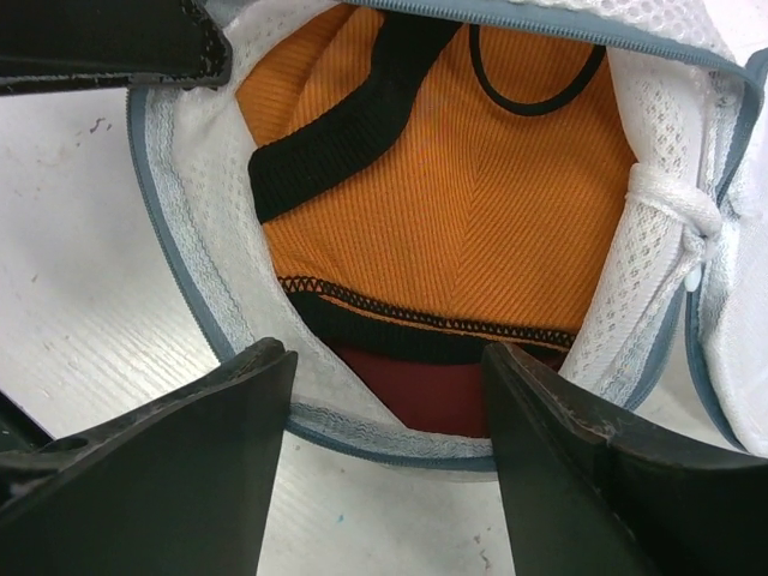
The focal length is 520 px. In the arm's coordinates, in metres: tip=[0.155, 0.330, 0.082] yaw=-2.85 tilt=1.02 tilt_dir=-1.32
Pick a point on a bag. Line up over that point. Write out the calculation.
Bag: pixel (741, 245)
Going straight down, the gripper lands at: (384, 351)
Error right in the image ≈ 0.109 m
Error up in the image ≈ 0.032 m
Image right, in the arm's axes = (cos(yaw), sin(yaw)) = (cos(-2.85), sin(-2.85)) = (-0.958, -0.287)
Image up, in the arm's axes = (-sin(yaw), cos(yaw)) = (0.287, -0.958)
Move = error right * image right + error up * image up = 0.109 * (-0.958, -0.287) + 0.032 * (0.287, -0.958) = (-0.095, -0.062) m
Target = tip + move = (0.155, 0.330) + (-0.095, -0.062) = (0.060, 0.268) m
Length of the move = sqrt((-0.095)^2 + (-0.062)^2) = 0.113 m
Lined up already (within 0.02 m)? 0.113 >= 0.02, so no
